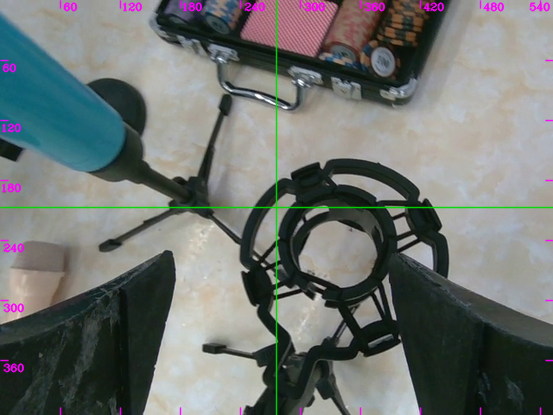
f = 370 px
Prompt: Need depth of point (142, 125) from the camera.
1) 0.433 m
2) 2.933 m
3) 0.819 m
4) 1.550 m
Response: 1

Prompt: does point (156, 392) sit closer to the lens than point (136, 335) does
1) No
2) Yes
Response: 1

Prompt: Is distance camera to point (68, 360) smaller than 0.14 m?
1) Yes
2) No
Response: 1

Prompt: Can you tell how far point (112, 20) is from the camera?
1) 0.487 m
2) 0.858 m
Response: 1

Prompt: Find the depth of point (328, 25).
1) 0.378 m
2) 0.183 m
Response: 1

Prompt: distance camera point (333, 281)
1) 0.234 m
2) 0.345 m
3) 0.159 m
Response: 2

